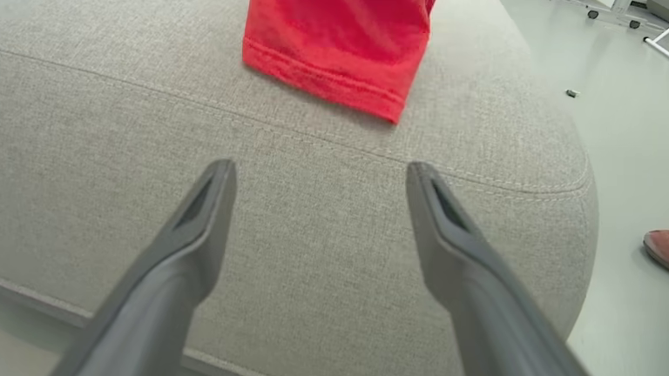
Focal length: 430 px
What's the range from the camera to the surface at (513, 240)?
(1) 0.261 metres
(2) 0.156 metres
(1) 0.261 metres
Depth reading at the surface at (415, 345)?
(1) 0.443 metres
(2) 0.289 metres
(3) 0.679 metres
(2) 0.289 metres
what depth is the surface at (606, 68) at
(1) 0.649 metres
(2) 1.051 metres
(3) 1.703 metres
(3) 1.703 metres
is the surface at (283, 193) behind the surface at (355, 363) depth-wise
(1) No
(2) Yes
(1) No
